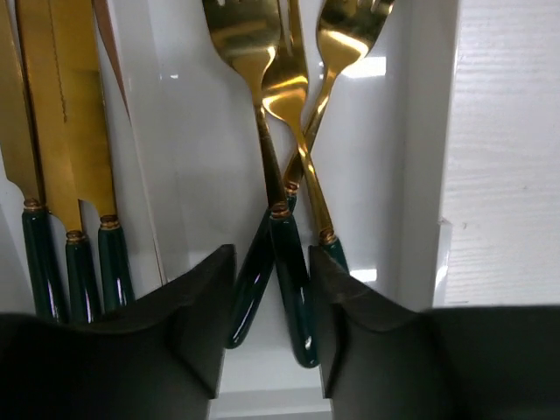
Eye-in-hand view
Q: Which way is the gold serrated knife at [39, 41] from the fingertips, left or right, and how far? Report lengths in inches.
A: Roughly 3.3 inches to the left for the gold serrated knife at [39, 41].
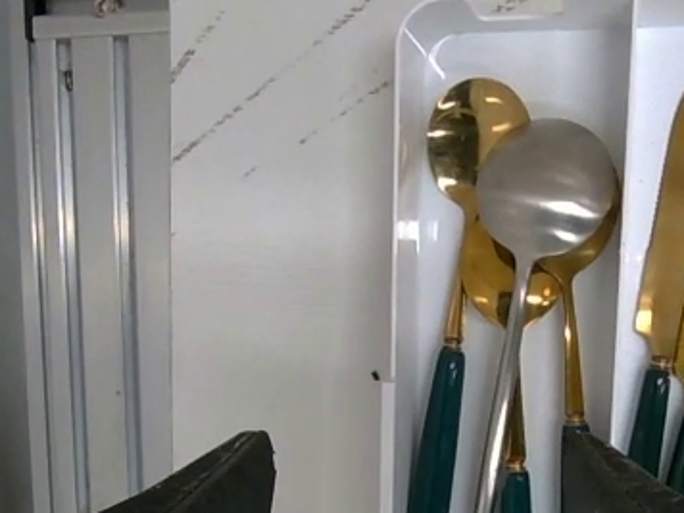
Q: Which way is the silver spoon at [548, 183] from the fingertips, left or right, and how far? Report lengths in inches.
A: Roughly 1.7 inches to the right for the silver spoon at [548, 183].
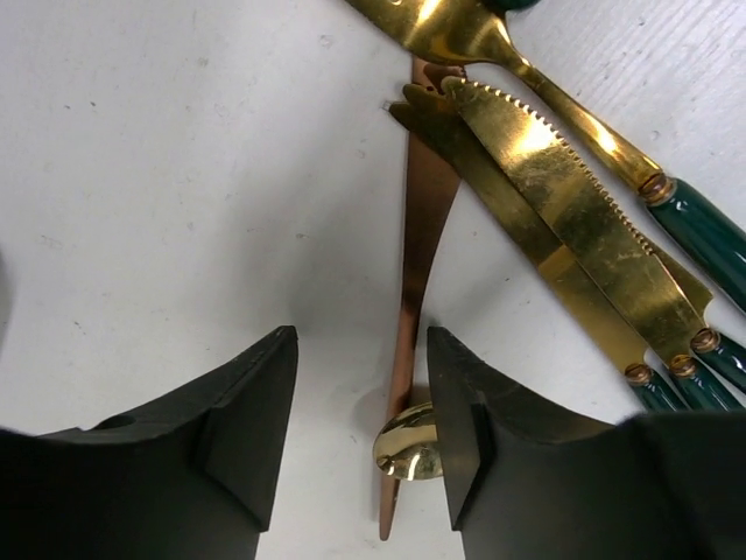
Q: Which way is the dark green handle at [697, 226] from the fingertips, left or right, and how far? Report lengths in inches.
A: Roughly 3.4 inches to the right for the dark green handle at [697, 226].
